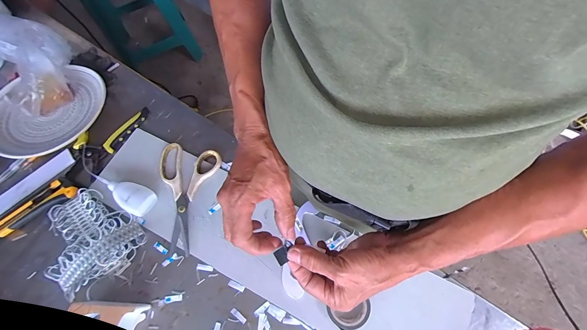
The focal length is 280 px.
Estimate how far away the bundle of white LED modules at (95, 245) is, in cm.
43.6
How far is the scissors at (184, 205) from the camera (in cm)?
46.7
